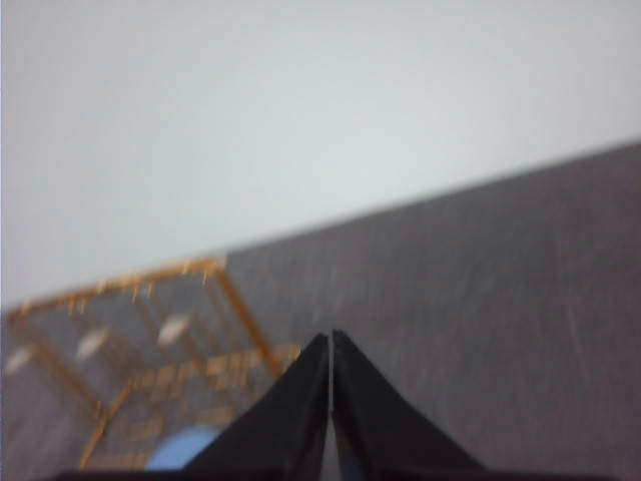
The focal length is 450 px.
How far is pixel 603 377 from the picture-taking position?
36.1 cm

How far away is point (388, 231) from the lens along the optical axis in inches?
27.30

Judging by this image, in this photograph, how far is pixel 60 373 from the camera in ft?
1.653

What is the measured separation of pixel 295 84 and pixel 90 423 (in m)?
0.532

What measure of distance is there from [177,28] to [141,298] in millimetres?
436

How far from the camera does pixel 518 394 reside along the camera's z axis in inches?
14.73

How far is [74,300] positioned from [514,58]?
2.076 ft

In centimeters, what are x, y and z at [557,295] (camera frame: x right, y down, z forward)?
(22.8, 5.6, 45.6)

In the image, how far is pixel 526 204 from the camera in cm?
62.6

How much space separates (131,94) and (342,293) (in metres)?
0.472

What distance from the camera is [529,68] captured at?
0.654 metres

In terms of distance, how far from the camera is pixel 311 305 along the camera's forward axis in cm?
58.8

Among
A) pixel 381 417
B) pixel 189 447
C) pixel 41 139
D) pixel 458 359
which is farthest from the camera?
pixel 41 139

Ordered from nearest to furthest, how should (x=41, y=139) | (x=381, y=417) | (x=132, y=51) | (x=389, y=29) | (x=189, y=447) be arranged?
1. (x=381, y=417)
2. (x=189, y=447)
3. (x=389, y=29)
4. (x=132, y=51)
5. (x=41, y=139)

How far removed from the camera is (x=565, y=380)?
37.1 cm

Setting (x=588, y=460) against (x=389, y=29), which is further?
(x=389, y=29)

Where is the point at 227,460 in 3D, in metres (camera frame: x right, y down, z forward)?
(-0.015, 0.033, 0.069)

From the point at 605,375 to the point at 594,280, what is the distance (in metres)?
0.125

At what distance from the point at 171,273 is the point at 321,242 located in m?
0.378

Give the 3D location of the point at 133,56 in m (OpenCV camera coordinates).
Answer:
(-0.301, -0.282, 0.703)

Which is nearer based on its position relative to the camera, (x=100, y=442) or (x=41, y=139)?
(x=100, y=442)

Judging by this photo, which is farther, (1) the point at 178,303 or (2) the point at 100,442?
(1) the point at 178,303

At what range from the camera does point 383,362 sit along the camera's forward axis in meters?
0.457
